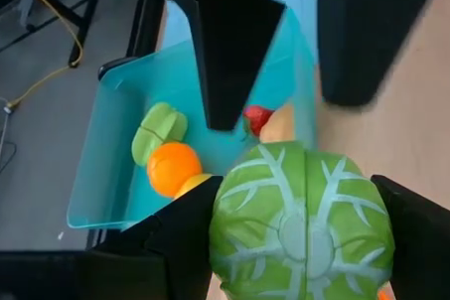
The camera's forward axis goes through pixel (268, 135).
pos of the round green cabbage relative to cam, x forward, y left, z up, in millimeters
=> [72, -7, -22]
